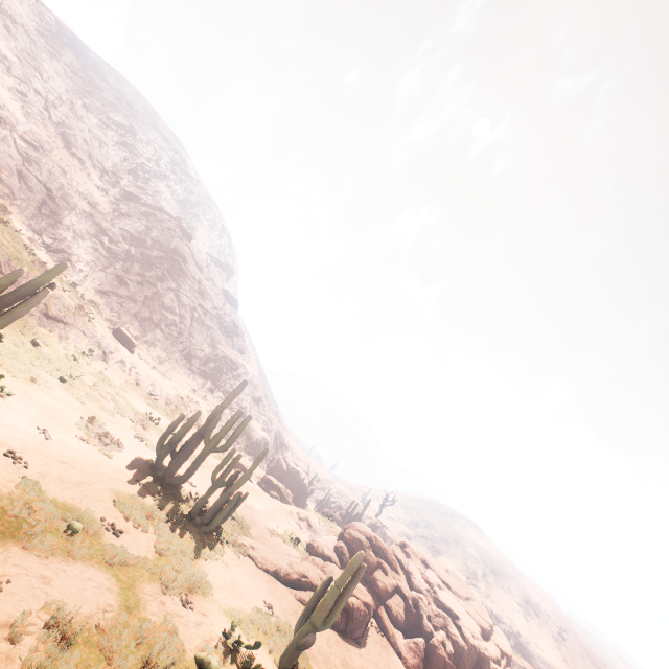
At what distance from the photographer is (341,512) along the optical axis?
152 feet

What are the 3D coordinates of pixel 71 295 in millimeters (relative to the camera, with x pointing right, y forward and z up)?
(-20238, 25750, 3018)

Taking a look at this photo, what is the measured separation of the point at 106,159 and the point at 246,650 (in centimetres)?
7261

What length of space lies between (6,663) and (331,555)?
18765 mm

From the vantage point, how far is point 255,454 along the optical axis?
4541 centimetres

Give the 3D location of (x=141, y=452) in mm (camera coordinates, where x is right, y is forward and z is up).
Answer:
(-9324, 16172, -5685)

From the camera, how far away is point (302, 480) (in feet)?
143

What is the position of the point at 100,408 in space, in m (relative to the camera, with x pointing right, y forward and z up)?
(-12.08, 17.30, -3.81)

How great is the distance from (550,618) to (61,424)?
8470 centimetres

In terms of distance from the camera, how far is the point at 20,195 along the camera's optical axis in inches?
1318

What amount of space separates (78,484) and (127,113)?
83924mm

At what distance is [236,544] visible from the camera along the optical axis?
14180 millimetres

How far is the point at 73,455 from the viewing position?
35.7 feet

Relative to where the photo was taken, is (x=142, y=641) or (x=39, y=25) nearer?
(x=142, y=641)

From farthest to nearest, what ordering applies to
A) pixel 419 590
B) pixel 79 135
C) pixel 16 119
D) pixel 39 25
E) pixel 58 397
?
pixel 39 25
pixel 79 135
pixel 16 119
pixel 419 590
pixel 58 397

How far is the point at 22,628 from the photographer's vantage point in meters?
5.18

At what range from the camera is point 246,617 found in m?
9.98

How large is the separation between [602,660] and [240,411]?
97.1m

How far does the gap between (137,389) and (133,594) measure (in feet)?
67.6

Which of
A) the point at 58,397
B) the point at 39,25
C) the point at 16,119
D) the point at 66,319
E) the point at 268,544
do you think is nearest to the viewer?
the point at 58,397

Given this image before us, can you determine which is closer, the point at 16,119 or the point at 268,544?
the point at 268,544

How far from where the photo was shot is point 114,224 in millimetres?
46250

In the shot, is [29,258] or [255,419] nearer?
[29,258]
